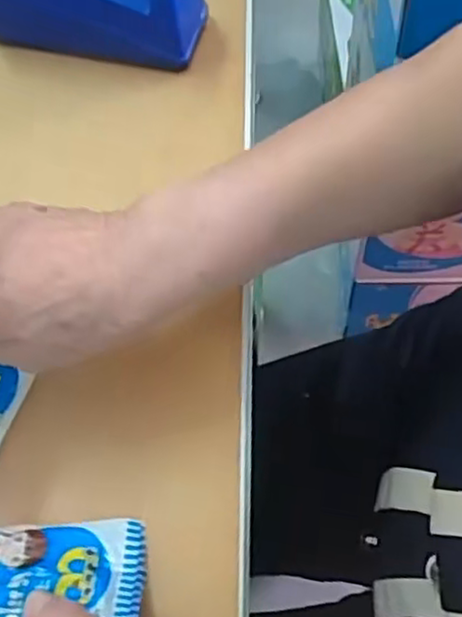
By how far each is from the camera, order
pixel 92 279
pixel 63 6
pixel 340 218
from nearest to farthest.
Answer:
1. pixel 92 279
2. pixel 340 218
3. pixel 63 6

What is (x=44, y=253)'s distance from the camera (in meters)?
0.297

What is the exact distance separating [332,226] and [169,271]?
0.309ft

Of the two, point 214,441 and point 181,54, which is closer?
point 214,441

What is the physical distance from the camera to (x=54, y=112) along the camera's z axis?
476 millimetres

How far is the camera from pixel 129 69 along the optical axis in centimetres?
47.6

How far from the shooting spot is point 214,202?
31.5cm

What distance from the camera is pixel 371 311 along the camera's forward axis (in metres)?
0.928

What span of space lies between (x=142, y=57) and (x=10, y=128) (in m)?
0.104

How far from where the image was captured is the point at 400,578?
400 millimetres

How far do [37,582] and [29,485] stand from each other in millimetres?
61

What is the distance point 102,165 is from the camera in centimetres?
46.0

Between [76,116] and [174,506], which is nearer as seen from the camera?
[174,506]

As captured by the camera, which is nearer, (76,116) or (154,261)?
(154,261)

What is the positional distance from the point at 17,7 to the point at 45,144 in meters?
0.093

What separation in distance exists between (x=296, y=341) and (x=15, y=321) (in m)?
0.782

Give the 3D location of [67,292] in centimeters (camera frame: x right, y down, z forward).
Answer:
(-7.0, -0.7, 29.1)

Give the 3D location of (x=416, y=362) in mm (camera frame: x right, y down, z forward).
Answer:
(135, 38, 492)

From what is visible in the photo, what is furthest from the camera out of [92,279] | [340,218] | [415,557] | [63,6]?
[63,6]

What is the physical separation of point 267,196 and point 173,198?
0.147 feet

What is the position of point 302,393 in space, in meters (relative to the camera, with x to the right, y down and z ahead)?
(0.056, 0.067, 0.538)

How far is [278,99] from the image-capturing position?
4.044 feet

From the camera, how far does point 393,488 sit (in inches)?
16.87
